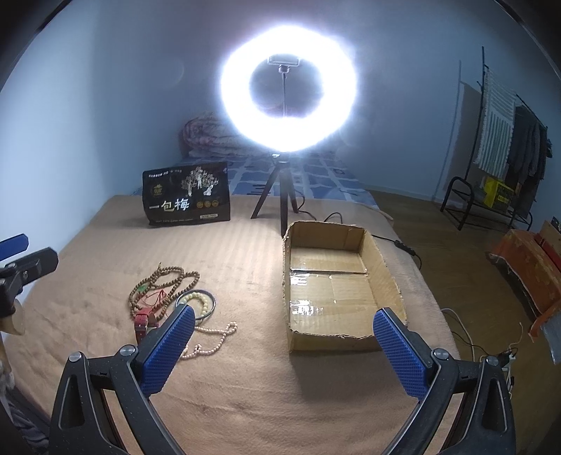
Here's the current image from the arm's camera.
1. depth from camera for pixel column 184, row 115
It's 108.7 cm away.
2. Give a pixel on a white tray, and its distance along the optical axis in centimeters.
There isn't a white tray in this view.
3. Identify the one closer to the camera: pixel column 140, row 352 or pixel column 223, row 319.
Pixel column 140, row 352, I think.
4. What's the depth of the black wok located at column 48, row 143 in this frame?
I can't tell, because I don't see any black wok.
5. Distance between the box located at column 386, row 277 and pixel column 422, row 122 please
Best guess: 186.8 cm.
